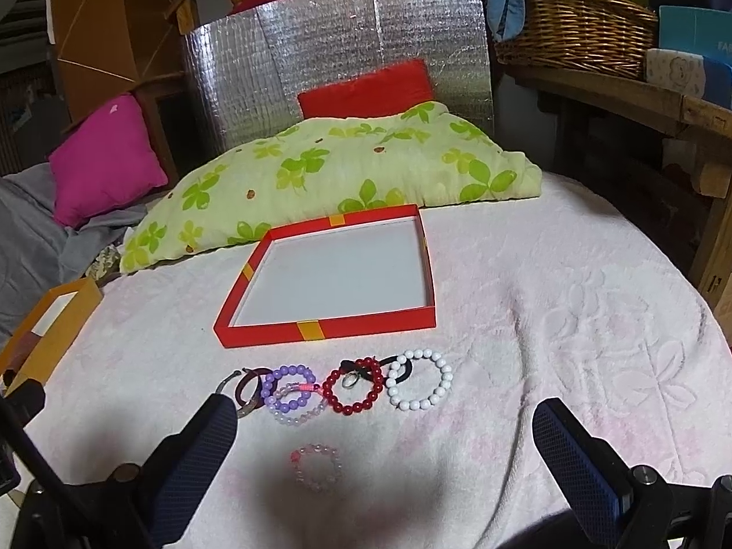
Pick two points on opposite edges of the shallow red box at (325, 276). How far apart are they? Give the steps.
True size ~ 28.1 cm
Edges: (233, 286), (430, 265)
Apparent size = sqrt((430 - 233)**2 + (286 - 265)**2) = 198 px
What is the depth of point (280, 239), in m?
0.616
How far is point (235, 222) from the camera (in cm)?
62.9
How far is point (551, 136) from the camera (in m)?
1.060
